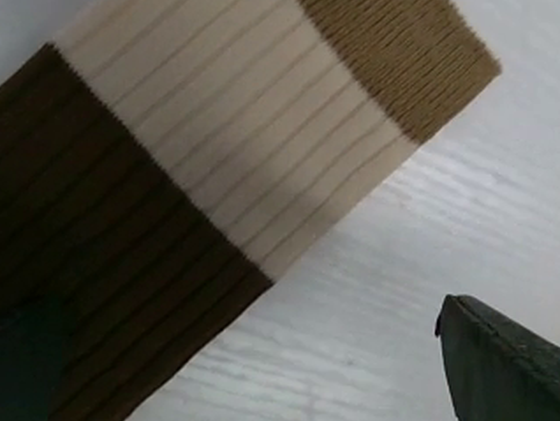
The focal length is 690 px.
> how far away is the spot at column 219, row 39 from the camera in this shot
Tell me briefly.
Approximately 0.150 m.
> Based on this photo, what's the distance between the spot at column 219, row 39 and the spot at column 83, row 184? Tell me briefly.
Close to 0.043 m.
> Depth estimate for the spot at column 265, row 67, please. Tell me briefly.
Roughly 0.155 m from the viewpoint.
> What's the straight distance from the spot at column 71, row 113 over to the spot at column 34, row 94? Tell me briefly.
roughly 0.008 m
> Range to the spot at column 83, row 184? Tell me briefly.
0.150 m.
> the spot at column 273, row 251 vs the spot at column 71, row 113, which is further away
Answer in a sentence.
The spot at column 273, row 251 is more distant.
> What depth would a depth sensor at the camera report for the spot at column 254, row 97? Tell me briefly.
About 0.156 m.
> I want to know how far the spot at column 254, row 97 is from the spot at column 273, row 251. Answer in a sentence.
I get 0.038 m.
